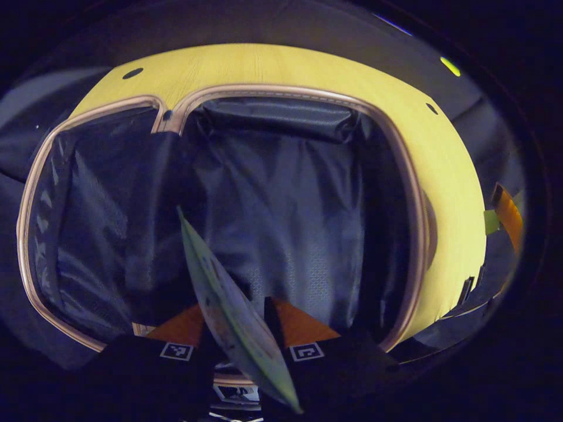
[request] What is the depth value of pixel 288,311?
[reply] about 4.4 in
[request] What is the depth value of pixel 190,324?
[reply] about 3.1 in
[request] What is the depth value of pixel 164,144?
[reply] about 5.6 in
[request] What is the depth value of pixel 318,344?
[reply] about 2.6 in
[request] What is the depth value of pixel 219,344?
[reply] about 2.6 in
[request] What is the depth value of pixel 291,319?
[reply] about 3.9 in
